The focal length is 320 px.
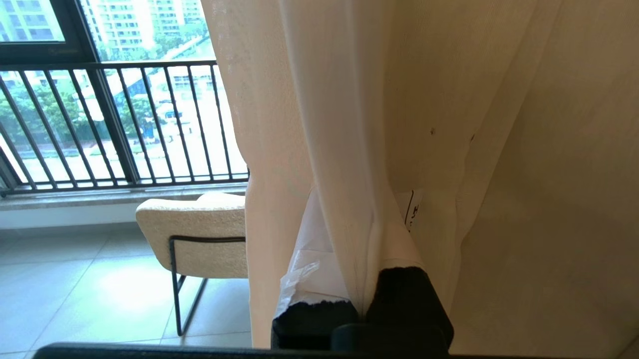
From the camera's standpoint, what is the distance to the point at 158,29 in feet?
5.56

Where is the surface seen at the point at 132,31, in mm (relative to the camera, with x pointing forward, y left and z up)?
(1687, 997, 808)

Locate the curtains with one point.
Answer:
(344,149)

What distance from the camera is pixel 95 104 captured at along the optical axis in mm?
1853

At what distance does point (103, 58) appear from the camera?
1734 millimetres

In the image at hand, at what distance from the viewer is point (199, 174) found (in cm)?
216.0

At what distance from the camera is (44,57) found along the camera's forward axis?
168.5cm

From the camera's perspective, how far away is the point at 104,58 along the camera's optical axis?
1735mm

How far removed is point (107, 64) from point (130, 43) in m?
0.18

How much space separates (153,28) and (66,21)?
16.12 inches

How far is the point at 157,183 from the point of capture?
216.5 cm

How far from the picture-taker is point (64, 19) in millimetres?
1604

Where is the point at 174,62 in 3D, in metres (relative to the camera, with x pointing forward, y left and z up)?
(1.769, 0.805, 0.673)
